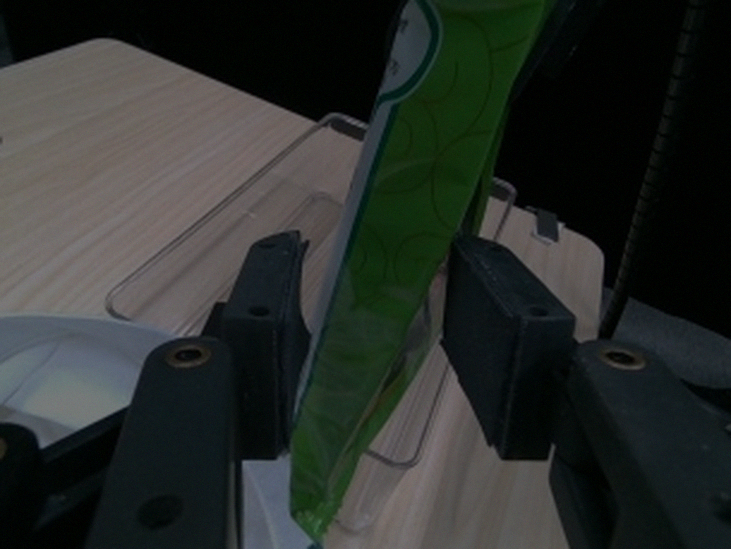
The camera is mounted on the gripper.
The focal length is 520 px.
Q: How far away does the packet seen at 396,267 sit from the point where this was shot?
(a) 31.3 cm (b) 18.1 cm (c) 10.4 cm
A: (c) 10.4 cm
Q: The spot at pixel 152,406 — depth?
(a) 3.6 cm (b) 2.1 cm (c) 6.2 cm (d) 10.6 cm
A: (c) 6.2 cm
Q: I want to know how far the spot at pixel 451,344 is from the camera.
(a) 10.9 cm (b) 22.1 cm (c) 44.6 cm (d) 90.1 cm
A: (a) 10.9 cm
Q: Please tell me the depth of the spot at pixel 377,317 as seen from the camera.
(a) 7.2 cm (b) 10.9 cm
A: (b) 10.9 cm
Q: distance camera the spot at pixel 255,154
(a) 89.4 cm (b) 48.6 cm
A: (b) 48.6 cm
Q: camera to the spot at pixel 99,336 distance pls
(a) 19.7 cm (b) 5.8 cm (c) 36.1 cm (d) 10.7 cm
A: (a) 19.7 cm
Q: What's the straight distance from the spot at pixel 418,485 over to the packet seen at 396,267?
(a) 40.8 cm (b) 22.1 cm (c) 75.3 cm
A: (b) 22.1 cm
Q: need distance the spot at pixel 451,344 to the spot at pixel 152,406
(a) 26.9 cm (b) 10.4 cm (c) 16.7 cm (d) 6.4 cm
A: (d) 6.4 cm
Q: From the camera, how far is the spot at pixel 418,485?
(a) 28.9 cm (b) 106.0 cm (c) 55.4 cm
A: (a) 28.9 cm
